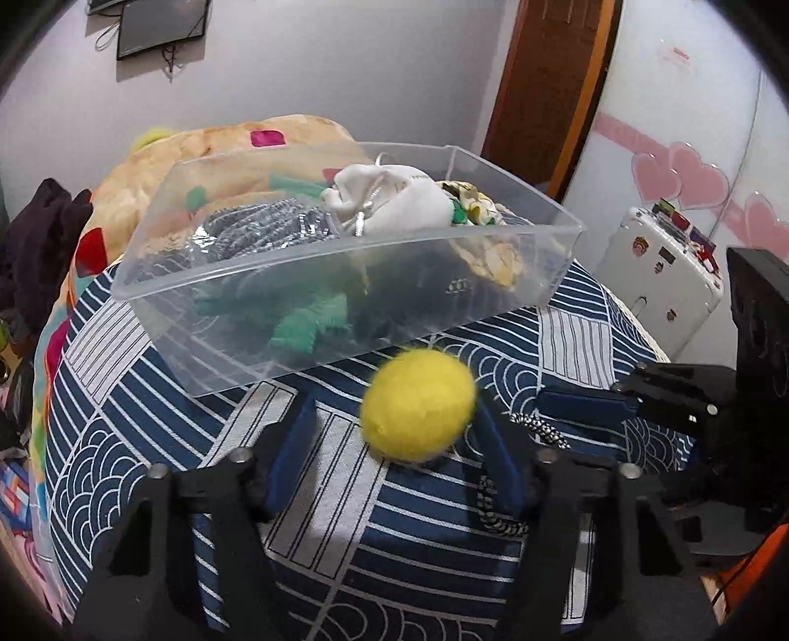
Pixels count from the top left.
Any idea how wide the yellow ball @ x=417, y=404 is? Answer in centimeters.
about 3.9 cm

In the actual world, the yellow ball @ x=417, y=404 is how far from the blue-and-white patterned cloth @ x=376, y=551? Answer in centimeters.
about 6.4 cm

